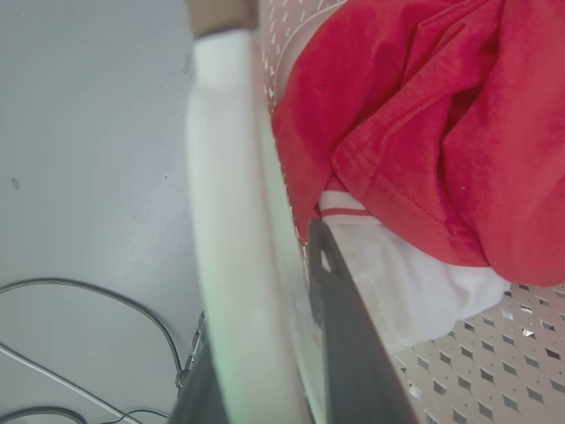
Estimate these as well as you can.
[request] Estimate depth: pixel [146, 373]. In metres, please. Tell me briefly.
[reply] Pixel [146, 373] is at a depth of 0.437 metres.
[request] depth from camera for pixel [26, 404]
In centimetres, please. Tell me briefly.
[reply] Pixel [26, 404] has a depth from the camera of 44.2 centimetres.
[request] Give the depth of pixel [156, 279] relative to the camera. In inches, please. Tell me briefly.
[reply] Relative to the camera, pixel [156, 279] sits at a depth of 15.9 inches.
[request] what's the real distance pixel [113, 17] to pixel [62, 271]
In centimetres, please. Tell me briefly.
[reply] Pixel [113, 17] and pixel [62, 271] are 28.6 centimetres apart.
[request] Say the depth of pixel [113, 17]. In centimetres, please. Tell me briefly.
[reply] The camera sees pixel [113, 17] at a depth of 32.9 centimetres.
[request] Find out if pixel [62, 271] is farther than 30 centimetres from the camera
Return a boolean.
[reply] true
